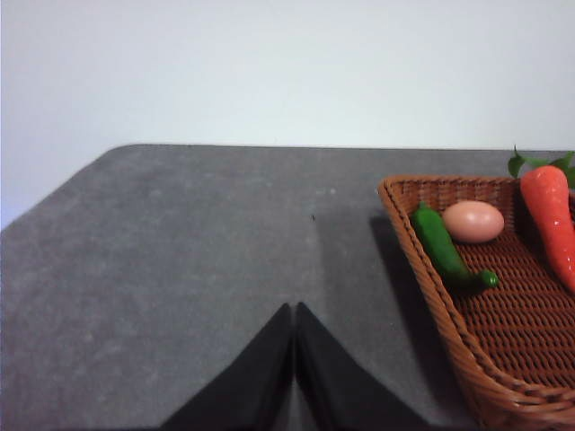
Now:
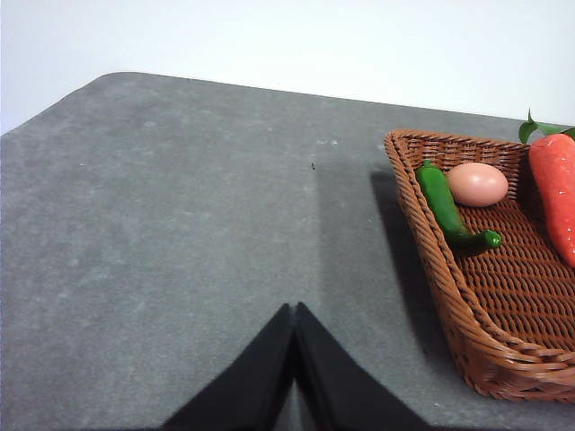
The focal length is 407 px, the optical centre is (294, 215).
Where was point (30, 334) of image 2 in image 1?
[49, 414]
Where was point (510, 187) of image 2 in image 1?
[507, 220]
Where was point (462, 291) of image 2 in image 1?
[462, 335]
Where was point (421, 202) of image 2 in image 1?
[417, 248]
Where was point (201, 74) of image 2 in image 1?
[202, 138]
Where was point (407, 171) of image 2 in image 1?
[401, 217]
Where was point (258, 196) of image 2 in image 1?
[262, 253]
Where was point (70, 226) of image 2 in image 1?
[84, 302]
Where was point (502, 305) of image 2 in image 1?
[511, 343]
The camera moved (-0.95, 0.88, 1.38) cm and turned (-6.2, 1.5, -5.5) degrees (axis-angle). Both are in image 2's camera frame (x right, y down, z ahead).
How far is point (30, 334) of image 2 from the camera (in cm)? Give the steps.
Match in image 1: (49, 414)
Lens distortion: small
Without the rotation = (49, 414) rotated by (6.2, -1.5, 5.5) degrees = (30, 341)
Parallax in y = 341 - 334 = 7 px, too small to triangulate
Depth ≈ 24.3 cm
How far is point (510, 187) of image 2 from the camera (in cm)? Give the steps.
Match in image 1: (507, 220)
Lens distortion: small
Without the rotation = (507, 220) rotated by (6.2, -1.5, 5.5) degrees = (495, 196)
Parallax in x = 495 - 510 = -15 px
Pixels from centre = 495 - 294 = 201 px
Depth = (focal length * move right - pixels from centre * move ahead) / parallax = (407 * (-0.95) - 201 * 1.38) / (-15) = (-386.65 - 277.38) / (-15) = -664.03 / (-15) = 44.3 cm
